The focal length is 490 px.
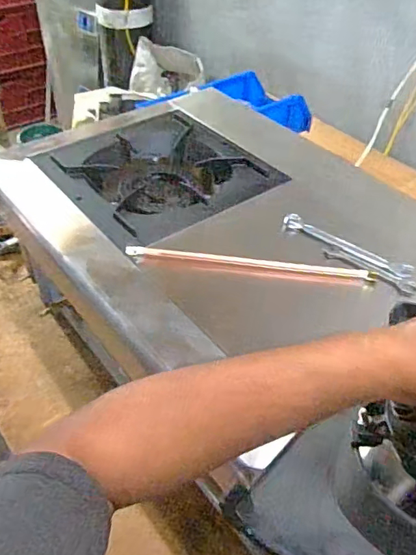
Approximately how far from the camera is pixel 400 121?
4.425ft

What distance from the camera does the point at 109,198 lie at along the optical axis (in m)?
0.723

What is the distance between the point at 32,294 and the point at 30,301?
0.054 feet

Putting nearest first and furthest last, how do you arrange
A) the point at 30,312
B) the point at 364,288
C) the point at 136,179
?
the point at 364,288
the point at 136,179
the point at 30,312

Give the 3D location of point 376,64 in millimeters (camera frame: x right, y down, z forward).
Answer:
(488, -620, 1432)

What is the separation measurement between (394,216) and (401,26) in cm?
92.7

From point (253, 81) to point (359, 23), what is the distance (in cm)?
34.0

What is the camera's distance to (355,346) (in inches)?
11.78

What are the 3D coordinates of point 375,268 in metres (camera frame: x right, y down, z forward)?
(0.207, -0.011, 0.604)

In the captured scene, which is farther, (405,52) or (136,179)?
(405,52)

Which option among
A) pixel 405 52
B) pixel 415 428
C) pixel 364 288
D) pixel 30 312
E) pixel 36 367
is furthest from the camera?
pixel 405 52

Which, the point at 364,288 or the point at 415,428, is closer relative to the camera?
the point at 415,428

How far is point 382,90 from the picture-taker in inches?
56.97

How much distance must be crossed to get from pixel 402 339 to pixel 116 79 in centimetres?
209.0

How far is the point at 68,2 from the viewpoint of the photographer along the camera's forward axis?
2.364m

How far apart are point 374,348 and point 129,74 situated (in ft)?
6.683

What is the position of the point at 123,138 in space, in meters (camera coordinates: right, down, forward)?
(-0.146, -0.240, 0.850)

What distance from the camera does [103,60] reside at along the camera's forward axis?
2.165 meters

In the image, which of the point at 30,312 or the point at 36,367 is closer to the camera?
the point at 36,367

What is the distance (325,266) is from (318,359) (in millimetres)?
332

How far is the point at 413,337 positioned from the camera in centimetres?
28.8

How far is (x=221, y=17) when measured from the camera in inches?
66.39

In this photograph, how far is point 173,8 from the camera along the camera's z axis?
6.869 feet
